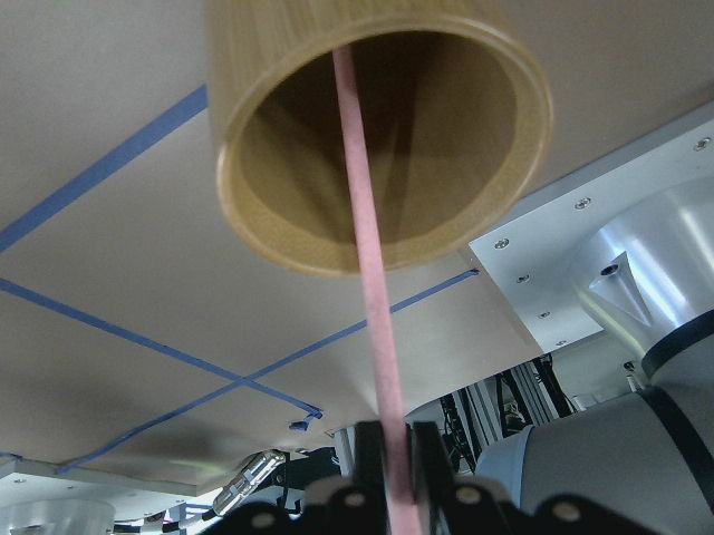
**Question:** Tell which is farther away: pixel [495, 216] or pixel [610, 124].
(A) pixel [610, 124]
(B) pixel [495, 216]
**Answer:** A

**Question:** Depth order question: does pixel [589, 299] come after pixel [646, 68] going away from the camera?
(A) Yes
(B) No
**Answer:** A

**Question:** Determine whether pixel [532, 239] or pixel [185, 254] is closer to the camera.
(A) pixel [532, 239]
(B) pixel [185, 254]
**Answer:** B

